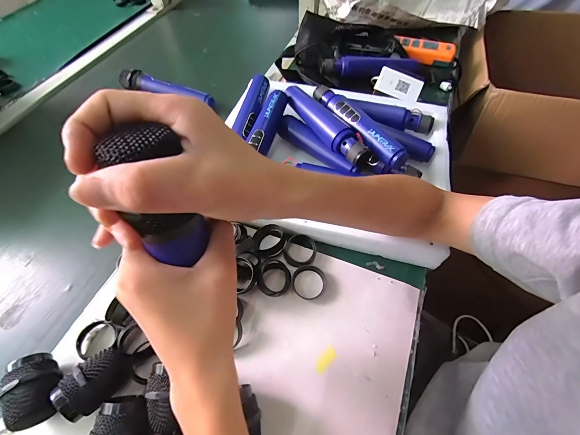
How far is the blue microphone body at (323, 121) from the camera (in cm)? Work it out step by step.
Edges: (285, 92), (368, 159)
Physical size ~ 16.1 cm
Size in pixels = sqrt((368 - 285)**2 + (159 - 92)**2) = 107 px
Focal length ~ 280 px
Depth = focal length * physical size / size in pixels = 280 * 16.1 / 107 = 42.1 cm
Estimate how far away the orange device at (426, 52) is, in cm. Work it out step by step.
Edges: (395, 37), (457, 47)
Physical size ~ 13.6 cm
Size in pixels = sqrt((457 - 395)**2 + (47 - 37)**2) = 63 px
Depth = focal length * physical size / size in pixels = 280 * 13.6 / 63 = 60.4 cm
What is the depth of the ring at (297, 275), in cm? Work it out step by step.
Edges: (291, 282), (326, 282)
Physical size ~ 4.6 cm
Size in pixels = 326 - 291 = 35 px
Depth = focal length * physical size / size in pixels = 280 * 4.6 / 35 = 36.8 cm
